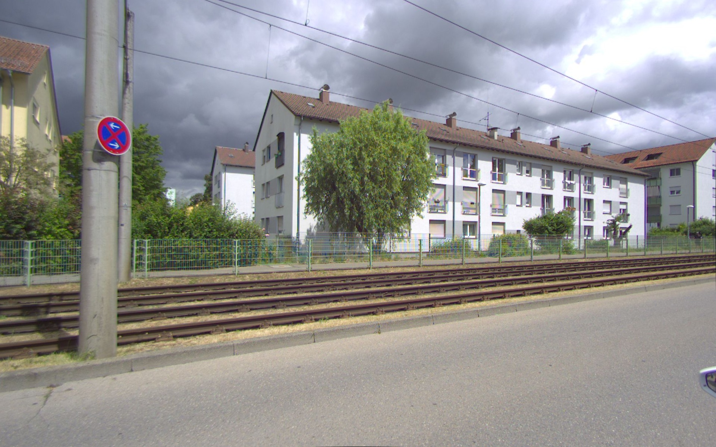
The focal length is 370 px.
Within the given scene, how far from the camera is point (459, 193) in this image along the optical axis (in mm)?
30223

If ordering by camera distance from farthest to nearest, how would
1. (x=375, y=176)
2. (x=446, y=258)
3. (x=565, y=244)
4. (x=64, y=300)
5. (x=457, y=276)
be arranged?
1. (x=565, y=244)
2. (x=375, y=176)
3. (x=446, y=258)
4. (x=457, y=276)
5. (x=64, y=300)

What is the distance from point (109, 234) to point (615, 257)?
24685 mm

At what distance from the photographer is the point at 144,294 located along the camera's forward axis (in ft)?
25.9

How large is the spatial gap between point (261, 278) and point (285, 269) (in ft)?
5.70

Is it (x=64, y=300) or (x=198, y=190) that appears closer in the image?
(x=64, y=300)

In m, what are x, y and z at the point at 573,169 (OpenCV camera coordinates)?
(21.97, -5.64, 37.93)

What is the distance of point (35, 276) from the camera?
9404 millimetres

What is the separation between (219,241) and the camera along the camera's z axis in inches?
533

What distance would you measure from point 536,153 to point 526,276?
26169 mm

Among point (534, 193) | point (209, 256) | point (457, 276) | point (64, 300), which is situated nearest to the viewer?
point (64, 300)

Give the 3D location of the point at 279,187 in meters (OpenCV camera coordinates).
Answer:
(-5.94, -2.70, 26.69)

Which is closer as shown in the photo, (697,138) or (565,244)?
(565,244)

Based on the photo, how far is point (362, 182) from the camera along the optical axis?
62.5ft

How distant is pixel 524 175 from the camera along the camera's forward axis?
34.2 m

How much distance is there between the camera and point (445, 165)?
2953cm

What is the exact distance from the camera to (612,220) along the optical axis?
34477 mm

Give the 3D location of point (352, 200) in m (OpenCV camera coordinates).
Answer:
(-0.45, -1.32, 19.33)

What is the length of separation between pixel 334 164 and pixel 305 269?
698cm

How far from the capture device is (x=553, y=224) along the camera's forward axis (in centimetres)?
2927

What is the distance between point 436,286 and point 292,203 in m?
15.1

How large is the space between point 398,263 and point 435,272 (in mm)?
2981

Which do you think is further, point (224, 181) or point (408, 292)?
point (224, 181)
